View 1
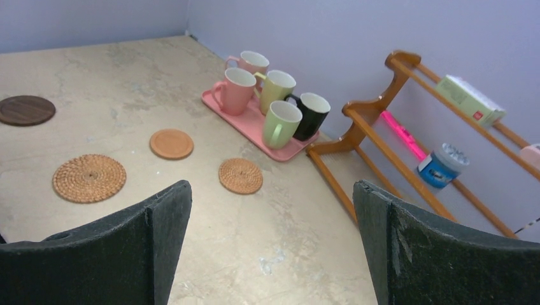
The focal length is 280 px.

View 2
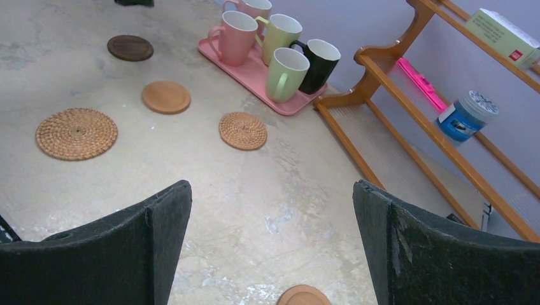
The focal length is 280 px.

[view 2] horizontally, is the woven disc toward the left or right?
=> left
